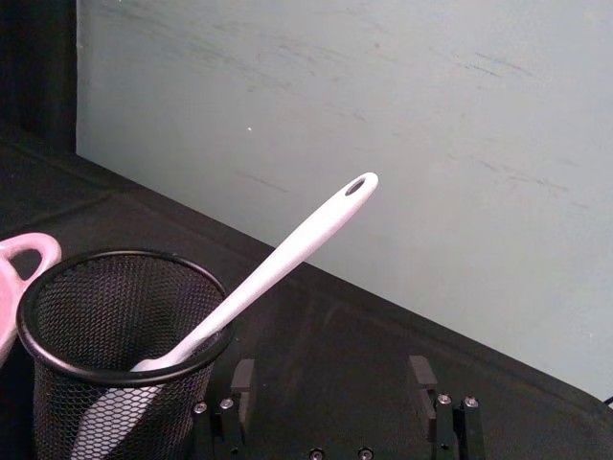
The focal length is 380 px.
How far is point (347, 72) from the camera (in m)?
0.63
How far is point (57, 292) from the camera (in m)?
0.18
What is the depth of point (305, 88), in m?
0.66
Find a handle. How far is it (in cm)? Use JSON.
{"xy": [322, 224], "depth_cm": 16.5}
